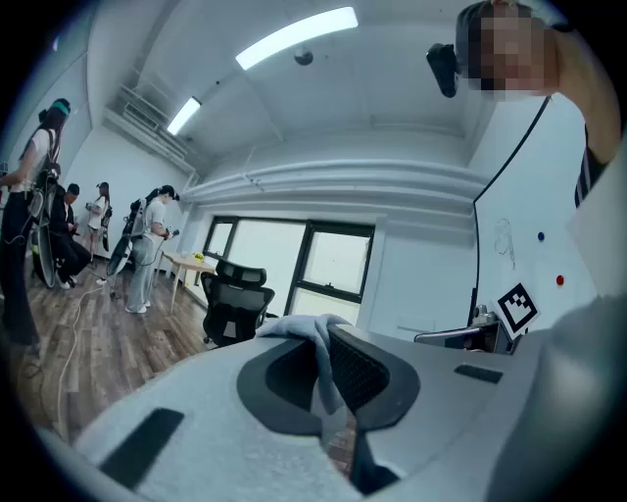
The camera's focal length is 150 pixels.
Camera-to-spot at (284,268) range? Report lengths in feet. Format: JSON
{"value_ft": 6.9}

Kindly provide the distance between the chair seen at (235,300) and the spot at (219,197). Report lengths in feet. Format: JSON
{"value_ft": 8.0}

I'm trying to figure out if the spot at (304,227) or the chair seen at (235,300) is closer to the camera. Which? Format: JSON
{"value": "chair seen at (235,300)"}

What's the straight distance from the spot at (284,268) over to the spot at (417,249)? Report lengths in feet. Format: JSON
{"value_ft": 5.5}

Tell me the distance between the spot at (304,227) and the spot at (383,324). Report lengths in feet. Format: JSON
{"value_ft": 5.2}

The spot at (395,318) is how far from the camera? Report lengths in feet. Format: JSON
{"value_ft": 3.9}

Which is closer to the camera if you compare the spot at (219,197) and the spot at (383,324)? Format: JSON
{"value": "spot at (383,324)"}

So how far away from us is the spot at (230,314) in this picture? Report lengths in feet. Format: JSON
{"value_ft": 3.1}

